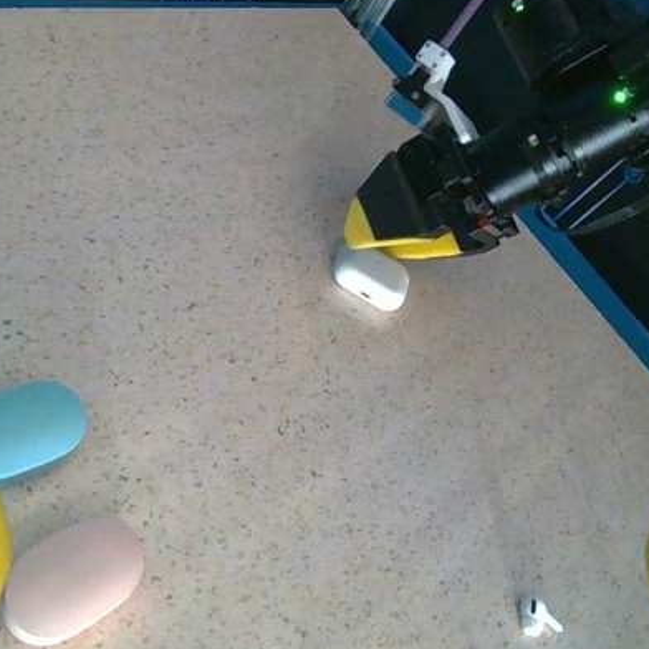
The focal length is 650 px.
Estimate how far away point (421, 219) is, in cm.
40.8
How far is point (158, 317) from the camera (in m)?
0.394
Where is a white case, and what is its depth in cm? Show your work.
Position in the image: (371, 278)
Opposite edges: (335, 258), (406, 294)
Span in pixels = √((406 - 335)² + (294 - 258)²) = 80 px
True span ≈ 6.0 cm
Depth = focal length · true span / span in pixels = 650 · 6.0 / 80 = 48.8 cm
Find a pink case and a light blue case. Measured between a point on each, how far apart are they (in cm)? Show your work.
Pink case: pixel (73, 578), depth ≈ 27.1 cm
Light blue case: pixel (20, 431), depth ≈ 29.4 cm
Gap in the image plane ≈ 6.6 cm
Depth gap = 29.4 - 27.1 = 2.3 cm
Straight-line distance = √(gap in the image plane² + depth gap²) = √(6.6² + 2.3²) = 7.0 cm
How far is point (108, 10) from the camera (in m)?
0.542
